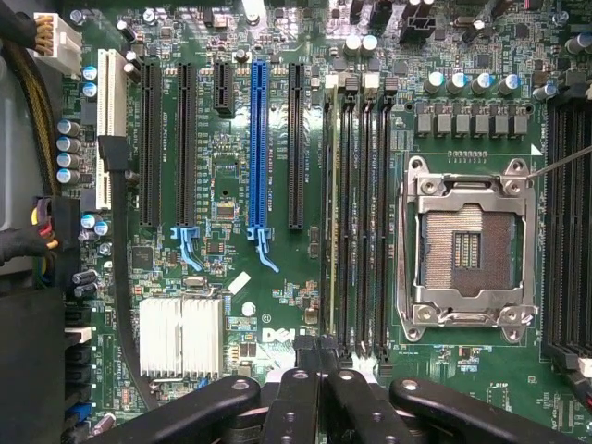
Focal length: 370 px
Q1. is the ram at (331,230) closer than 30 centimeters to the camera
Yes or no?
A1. Yes

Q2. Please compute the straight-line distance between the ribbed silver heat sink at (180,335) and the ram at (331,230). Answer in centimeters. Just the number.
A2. 10.1

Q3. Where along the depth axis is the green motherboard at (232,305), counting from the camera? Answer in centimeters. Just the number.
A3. 20.6

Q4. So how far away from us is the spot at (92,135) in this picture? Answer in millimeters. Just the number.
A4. 207

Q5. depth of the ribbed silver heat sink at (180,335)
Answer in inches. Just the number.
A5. 7.8

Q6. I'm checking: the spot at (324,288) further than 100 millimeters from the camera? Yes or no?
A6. Yes

